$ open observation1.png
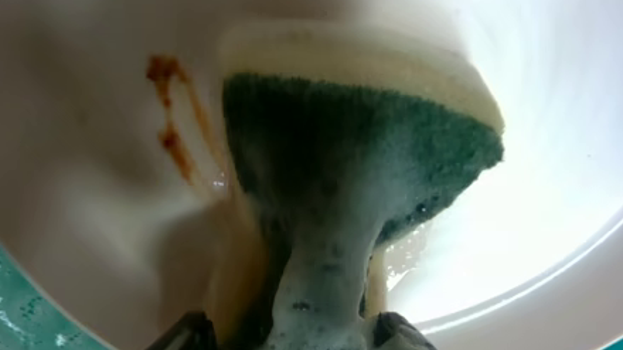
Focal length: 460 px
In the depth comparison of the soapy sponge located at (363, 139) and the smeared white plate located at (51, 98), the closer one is the soapy sponge.
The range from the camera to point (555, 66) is 10.8 cm.
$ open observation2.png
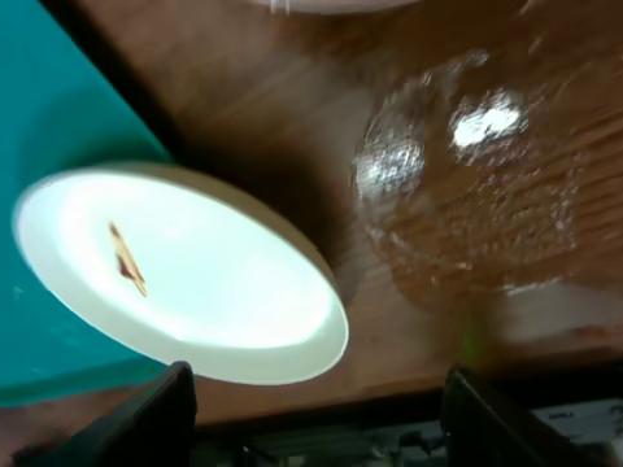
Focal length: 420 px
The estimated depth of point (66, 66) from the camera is 18.1 cm.
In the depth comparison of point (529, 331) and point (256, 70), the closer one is point (256, 70).
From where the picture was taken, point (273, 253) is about 23.3 cm away.
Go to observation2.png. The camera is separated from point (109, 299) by 27.8 cm.
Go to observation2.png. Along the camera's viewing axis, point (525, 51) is 15.9 cm out.
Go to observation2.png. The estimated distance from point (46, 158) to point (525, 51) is 22.9 cm.
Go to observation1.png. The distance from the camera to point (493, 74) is 10.8 cm.
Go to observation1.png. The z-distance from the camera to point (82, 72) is 9.9 cm.
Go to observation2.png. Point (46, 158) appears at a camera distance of 21.8 cm.
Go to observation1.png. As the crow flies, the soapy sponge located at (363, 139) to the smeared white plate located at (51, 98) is 7.1 cm.
